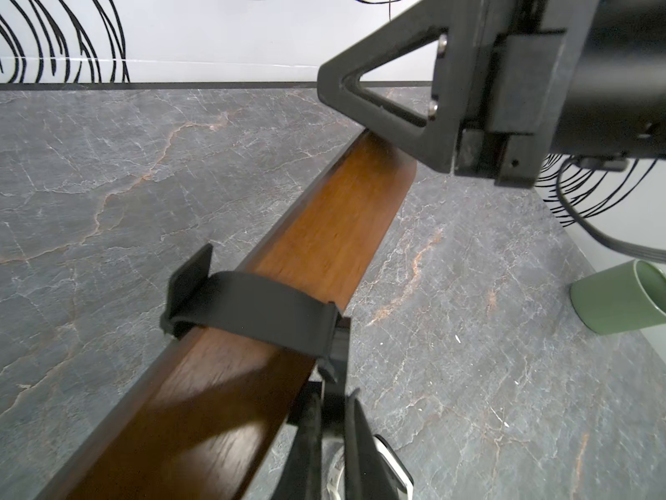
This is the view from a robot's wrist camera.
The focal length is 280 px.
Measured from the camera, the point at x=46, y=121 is 10.5 inches away.
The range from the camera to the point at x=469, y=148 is 4.6 inches.
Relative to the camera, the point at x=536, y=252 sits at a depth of 17.2 inches.
